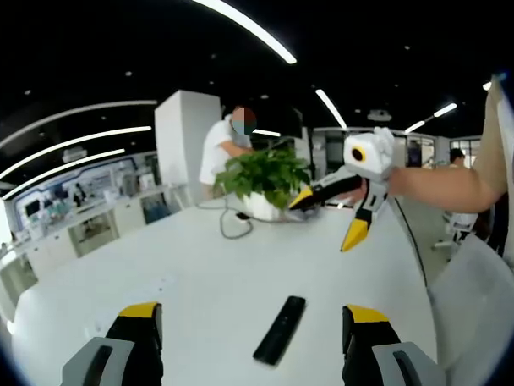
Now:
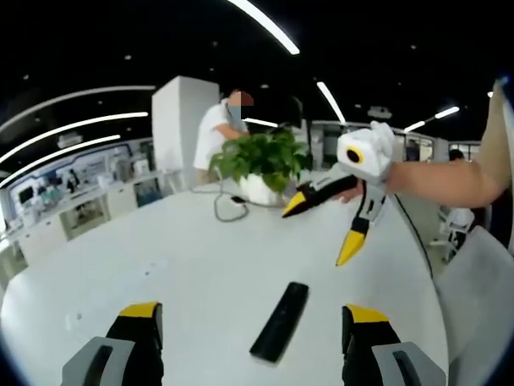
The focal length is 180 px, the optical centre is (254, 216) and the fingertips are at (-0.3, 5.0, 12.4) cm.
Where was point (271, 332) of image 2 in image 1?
[273, 338]
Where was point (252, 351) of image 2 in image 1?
[255, 356]
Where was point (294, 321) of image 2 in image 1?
[292, 329]
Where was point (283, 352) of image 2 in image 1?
[282, 355]
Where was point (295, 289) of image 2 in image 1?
[294, 301]
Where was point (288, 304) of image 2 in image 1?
[288, 315]
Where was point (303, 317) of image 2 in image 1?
[300, 325]
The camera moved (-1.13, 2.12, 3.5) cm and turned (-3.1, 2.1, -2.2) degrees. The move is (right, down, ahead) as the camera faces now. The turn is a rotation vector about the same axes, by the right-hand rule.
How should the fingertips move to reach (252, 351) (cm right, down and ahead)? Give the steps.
Same point in image 1: (255, 356)
Lens distortion: too large to triangulate
Estimated depth ≈ 17.6 cm
Right of the camera ≈ -0.3 cm
Down from the camera ≈ 16.7 cm
From the fingertips = (right, down, depth) - fingertips = (-0.3, 16.7, 17.6) - (-0.3, 5.0, 12.4) = (0.0, 11.7, 5.2) cm
Would closing now pinch that exact spot? no
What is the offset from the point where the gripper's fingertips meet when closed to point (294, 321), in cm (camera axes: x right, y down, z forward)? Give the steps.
Same point in image 1: (292, 329)
Lens distortion: large, but it has little effect on this depth
Corrected for the turn = (292, 329) rotated by (3.1, -2.1, 2.2) degrees = (280, 316)
Shift in x = 280 - 294 = -14 px
Pixels from centre = 280 - 254 = 26 px
Depth = (focal length · move right - pixels from centre · move ahead) / shift = (180 · (-1.13) - 26 · 3.5) / (-14) = (-203.4 - 91) / (-14) = -294.4 / (-14) = 21.0 cm
Right of the camera ≈ 5.4 cm
Down from the camera ≈ 14.2 cm
From the fingertips = (right, down, depth) - fingertips = (5.4, 14.2, 21.0) - (-0.3, 5.0, 12.4) = (5.7, 9.2, 8.6) cm
Would closing now pinch that exact spot? no
